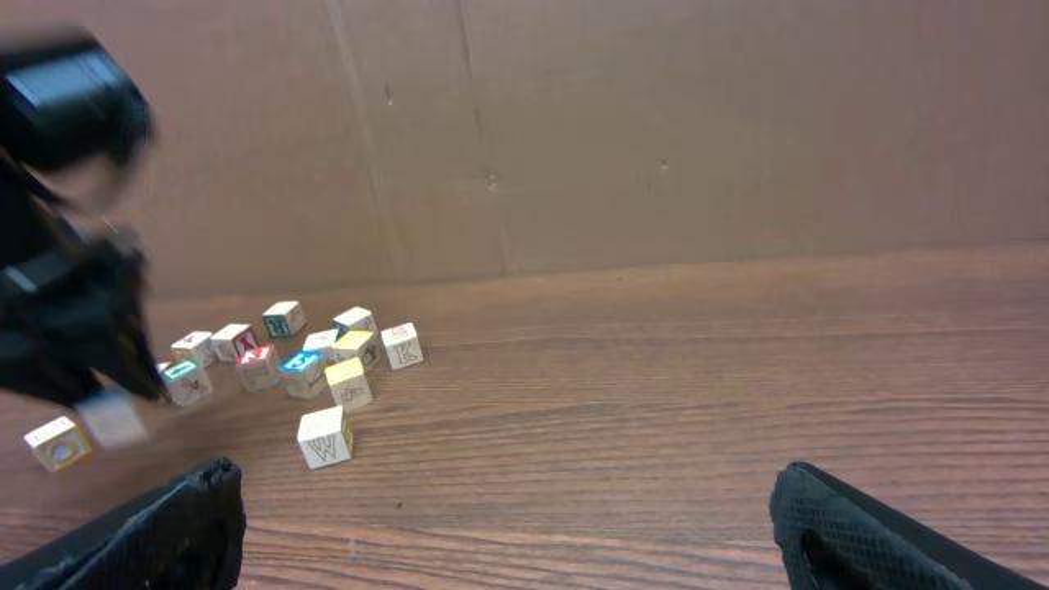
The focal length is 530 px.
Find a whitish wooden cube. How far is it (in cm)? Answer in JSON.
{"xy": [59, 444], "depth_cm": 43.5}
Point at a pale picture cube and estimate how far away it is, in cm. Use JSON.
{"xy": [286, 317], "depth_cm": 58.6}
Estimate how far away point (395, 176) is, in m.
0.636
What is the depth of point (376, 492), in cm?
35.8
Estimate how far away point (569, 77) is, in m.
0.551
